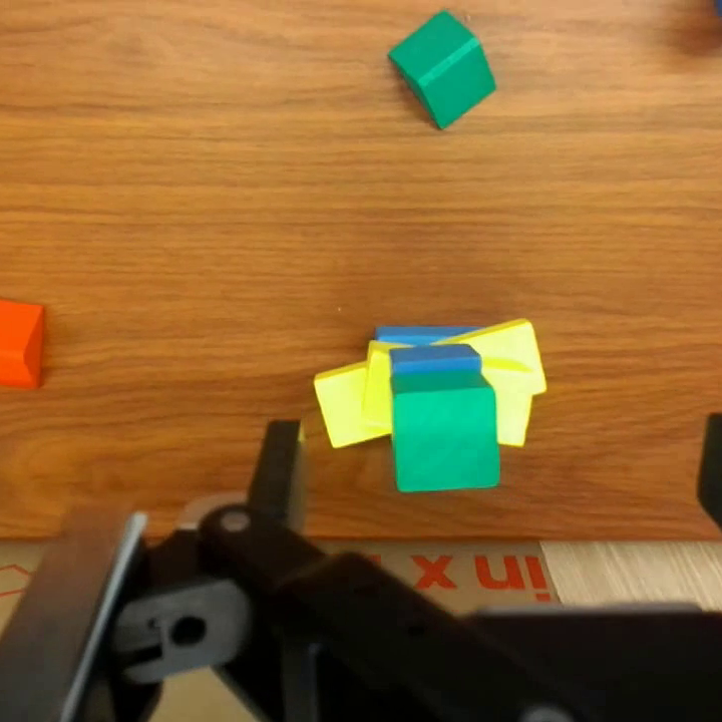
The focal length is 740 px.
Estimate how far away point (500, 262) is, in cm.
33.6
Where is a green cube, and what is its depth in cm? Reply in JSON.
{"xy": [441, 61], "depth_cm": 29.7}
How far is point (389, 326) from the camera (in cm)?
34.2
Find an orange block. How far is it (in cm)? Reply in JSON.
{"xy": [0, 339], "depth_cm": 32.4}
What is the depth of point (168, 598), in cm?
10.2
